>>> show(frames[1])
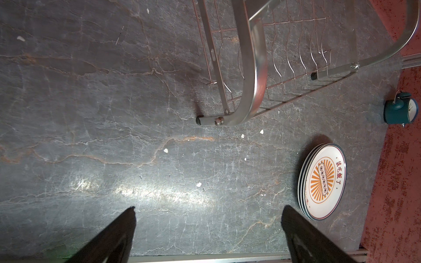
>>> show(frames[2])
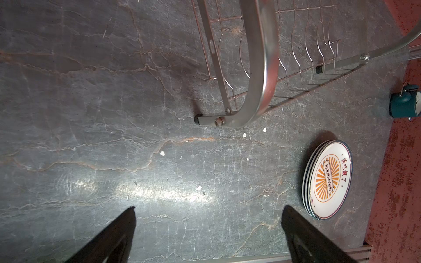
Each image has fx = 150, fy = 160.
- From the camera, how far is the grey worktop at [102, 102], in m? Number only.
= 0.174
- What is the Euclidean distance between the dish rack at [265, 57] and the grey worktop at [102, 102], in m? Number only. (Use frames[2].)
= 0.182
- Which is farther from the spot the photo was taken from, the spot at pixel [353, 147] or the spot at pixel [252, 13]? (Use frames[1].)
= spot at pixel [353, 147]
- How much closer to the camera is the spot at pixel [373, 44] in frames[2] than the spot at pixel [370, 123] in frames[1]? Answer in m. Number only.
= 0.068
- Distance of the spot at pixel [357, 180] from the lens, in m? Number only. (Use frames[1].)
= 0.496
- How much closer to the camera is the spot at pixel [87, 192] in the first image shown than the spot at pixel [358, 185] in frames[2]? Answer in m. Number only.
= 0.287
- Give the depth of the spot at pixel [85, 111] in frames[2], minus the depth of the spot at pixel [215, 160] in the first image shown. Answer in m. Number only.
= -0.094
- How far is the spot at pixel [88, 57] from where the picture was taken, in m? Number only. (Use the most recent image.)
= 0.165
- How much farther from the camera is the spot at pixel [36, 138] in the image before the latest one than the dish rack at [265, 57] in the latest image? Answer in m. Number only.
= 0.086
